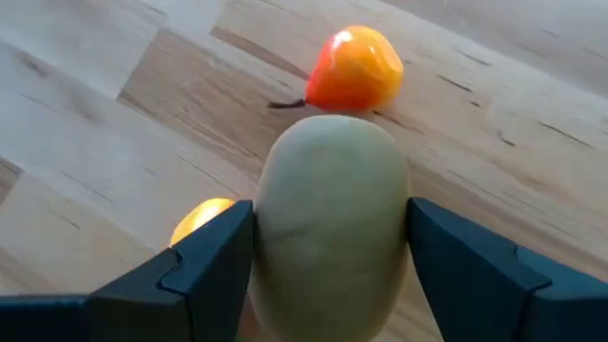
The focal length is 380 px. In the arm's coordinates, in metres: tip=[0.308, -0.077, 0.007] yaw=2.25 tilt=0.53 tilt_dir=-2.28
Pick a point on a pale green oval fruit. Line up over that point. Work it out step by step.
Pale green oval fruit: at (333, 186)
Spot straight below the gripper: (337, 210)
Gap right in the picture ≈ -0.001 m
Gap up in the picture ≈ 0.006 m
Picture right, in the arm's axes = (cos(yaw), sin(yaw)) = (cos(2.25), sin(2.25)) = (-0.628, 0.778)
Picture up, in the arm's axes = (-sin(yaw), cos(yaw)) = (-0.778, -0.628)
Move = gap right × picture right + gap up × picture up = -0.001 × (-0.628, 0.778) + 0.006 × (-0.778, -0.628) = (-0.004, -0.005) m
New position = tip + move = (0.308, -0.077) + (-0.004, -0.005) = (0.304, -0.082) m
Length of the move = √((-0.004)² + (-0.005)²) = 0.006 m
Lined up before moving (within 0.02 m)? 0.006 < 0.02, so yes
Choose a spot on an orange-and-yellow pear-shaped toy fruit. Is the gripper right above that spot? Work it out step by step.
Orange-and-yellow pear-shaped toy fruit: at (356, 76)
Spot straight below the gripper: (337, 210)
Gap right in the picture ≈ 0.005 m
Gap up in the picture ≈ 0.042 m
Picture right, in the arm's axes = (cos(yaw), sin(yaw)) = (cos(2.25), sin(2.25)) = (-0.628, 0.778)
Picture up, in the arm's axes = (-sin(yaw), cos(yaw)) = (-0.778, -0.628)
Move = gap right × picture right + gap up × picture up = 0.005 × (-0.628, 0.778) + 0.042 × (-0.778, -0.628) = (-0.036, -0.022) m
New position = tip + move = (0.308, -0.077) + (-0.036, -0.022) = (0.272, -0.099) m
Length of the move = √((-0.036)² + (-0.022)²) = 0.042 m
Lined up (within 0.02 m)? 0.042 ≥ 0.02, so no
